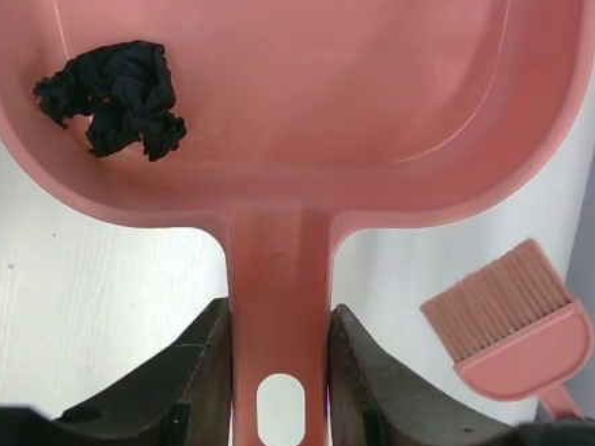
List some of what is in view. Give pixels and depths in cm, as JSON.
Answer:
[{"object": "crumpled black paper scrap", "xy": [113, 98], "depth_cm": 14.0}, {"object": "dustpan", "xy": [378, 86], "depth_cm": 14.3}]

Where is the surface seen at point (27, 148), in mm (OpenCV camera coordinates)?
(-63, -17, 122)

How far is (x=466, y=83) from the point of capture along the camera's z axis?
0.466ft

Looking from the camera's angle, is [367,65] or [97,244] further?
[97,244]

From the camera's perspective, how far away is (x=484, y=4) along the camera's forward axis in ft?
0.447

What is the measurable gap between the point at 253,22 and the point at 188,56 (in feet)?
0.063

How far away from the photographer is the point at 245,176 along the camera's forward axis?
0.142m

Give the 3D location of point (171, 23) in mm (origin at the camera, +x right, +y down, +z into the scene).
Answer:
(-33, -51, 138)

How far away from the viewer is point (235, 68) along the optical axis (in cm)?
14.2

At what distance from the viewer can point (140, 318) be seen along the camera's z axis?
50.6cm

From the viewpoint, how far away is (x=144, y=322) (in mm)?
509

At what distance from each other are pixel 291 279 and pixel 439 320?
391mm

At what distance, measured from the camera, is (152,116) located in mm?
142

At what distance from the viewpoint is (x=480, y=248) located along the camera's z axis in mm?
750

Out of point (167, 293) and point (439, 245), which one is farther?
point (439, 245)

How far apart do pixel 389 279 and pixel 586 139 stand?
432 millimetres

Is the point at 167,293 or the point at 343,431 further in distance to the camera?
the point at 167,293

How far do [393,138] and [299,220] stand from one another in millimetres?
39
